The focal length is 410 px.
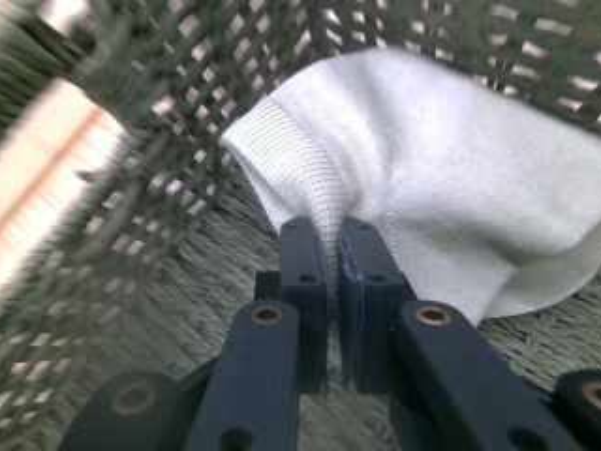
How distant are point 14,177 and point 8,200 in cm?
1.4

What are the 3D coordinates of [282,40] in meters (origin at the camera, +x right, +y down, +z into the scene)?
(-0.007, -0.073, 0.159)

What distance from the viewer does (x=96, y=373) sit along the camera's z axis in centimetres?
16.9

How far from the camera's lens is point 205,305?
16.9cm

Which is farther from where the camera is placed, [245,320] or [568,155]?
[568,155]

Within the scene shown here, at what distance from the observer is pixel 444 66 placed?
13.9 cm

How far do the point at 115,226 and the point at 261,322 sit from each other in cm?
9.0

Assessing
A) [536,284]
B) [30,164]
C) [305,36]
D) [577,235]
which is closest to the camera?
[577,235]

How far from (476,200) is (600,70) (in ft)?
0.158

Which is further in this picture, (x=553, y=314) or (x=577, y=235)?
(x=553, y=314)

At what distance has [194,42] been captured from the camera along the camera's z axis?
0.123 m

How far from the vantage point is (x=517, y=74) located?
13.2 cm

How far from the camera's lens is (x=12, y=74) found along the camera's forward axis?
87mm

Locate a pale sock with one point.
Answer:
(455, 177)

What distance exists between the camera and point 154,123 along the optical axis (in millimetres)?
127

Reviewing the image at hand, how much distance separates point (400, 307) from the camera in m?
0.074

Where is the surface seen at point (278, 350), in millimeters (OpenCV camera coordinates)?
(-3, 19, 62)

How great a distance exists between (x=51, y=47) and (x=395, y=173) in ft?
0.315
